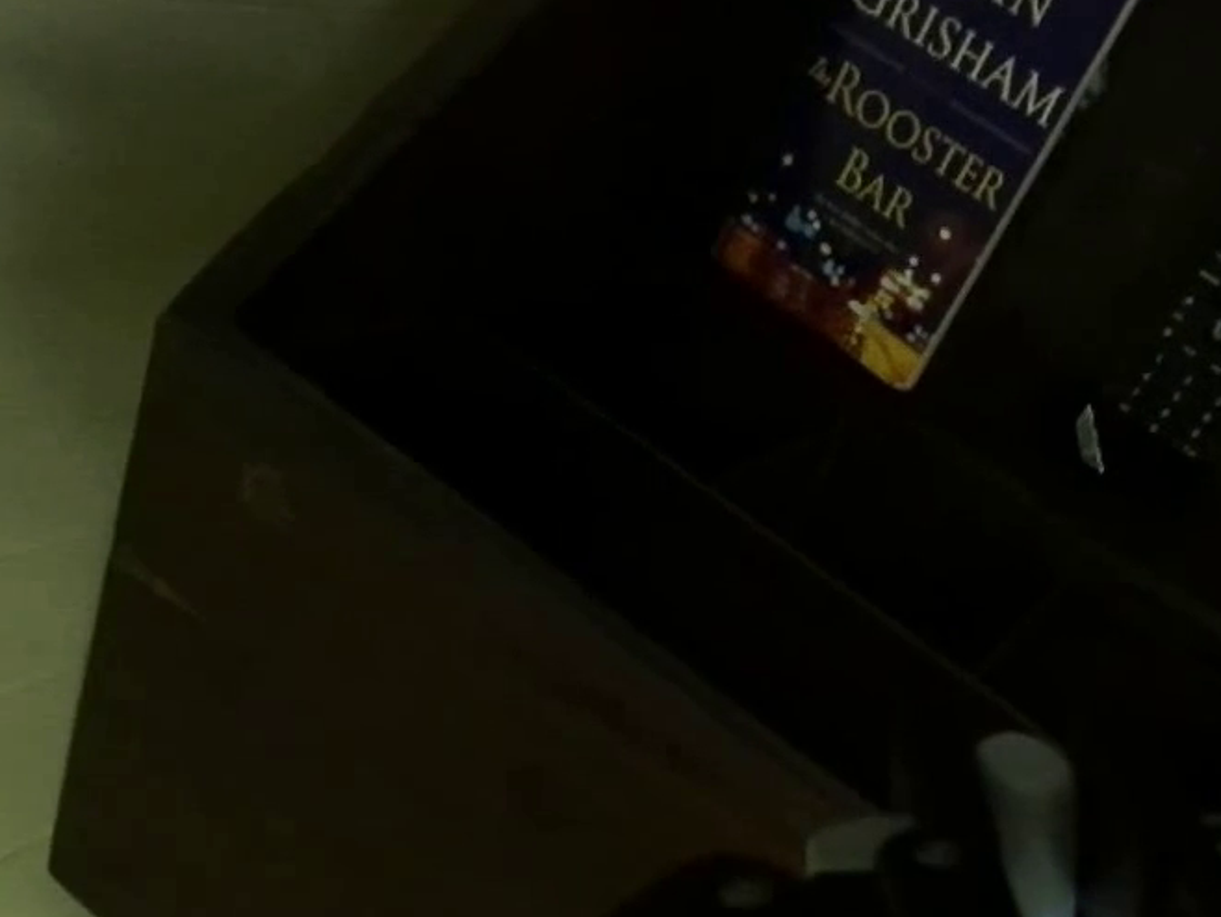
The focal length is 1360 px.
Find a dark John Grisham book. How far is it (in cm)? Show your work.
Location: (947, 71)
Endpoints: (802, 48), (1032, 176)
Apparent size = sqrt((1032 - 802)^2 + (176 - 48)^2) = 263 px
Actual size: about 10.5 cm
Distance = focal length * actual size / apparent size = 1360 * 10.5 / 263 = 54.3 cm
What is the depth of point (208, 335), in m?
0.43
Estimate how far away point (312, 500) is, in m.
0.43
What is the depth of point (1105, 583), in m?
0.57
